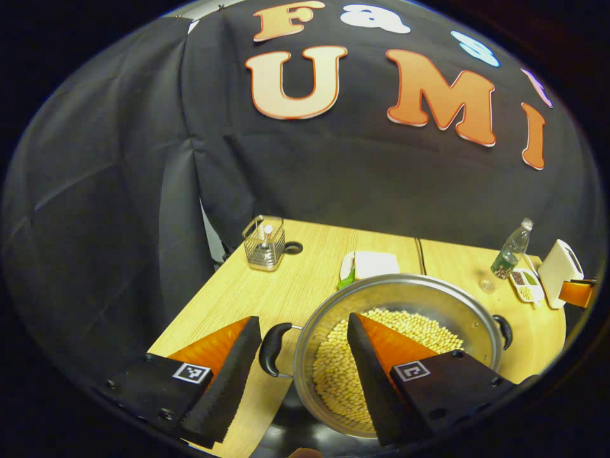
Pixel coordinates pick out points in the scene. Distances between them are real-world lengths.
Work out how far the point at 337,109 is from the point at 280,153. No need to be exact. 0.24 meters
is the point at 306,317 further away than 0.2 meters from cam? yes
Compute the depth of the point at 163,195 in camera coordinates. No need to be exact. 0.50 meters
